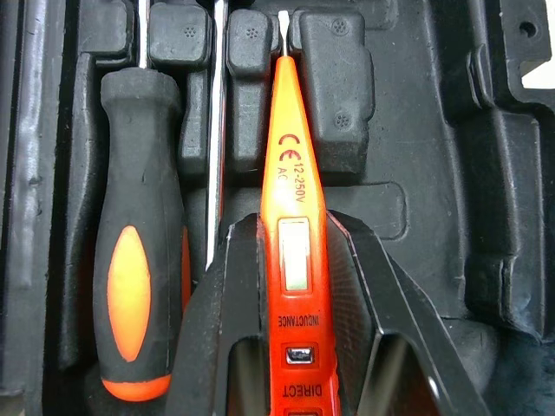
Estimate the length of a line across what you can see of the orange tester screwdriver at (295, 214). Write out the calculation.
Real size ≈ 1.8 cm
Opposite edges: (258, 217), (326, 213)
Size in pixels = √((326 - 258)² + (217 - 213)²) = 68 px
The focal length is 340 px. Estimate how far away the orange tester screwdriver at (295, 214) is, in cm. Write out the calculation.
Distance from the camera = focal length · real size / size in pixels = 340 · 1.8 / 68 = 9.0 cm
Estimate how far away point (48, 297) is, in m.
0.084
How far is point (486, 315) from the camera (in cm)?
10.4
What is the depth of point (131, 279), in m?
0.081
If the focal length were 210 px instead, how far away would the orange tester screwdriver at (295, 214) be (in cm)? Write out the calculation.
Distance from the camera = focal length · real size / size in pixels = 210 · 1.8 / 68 = 5.6 cm
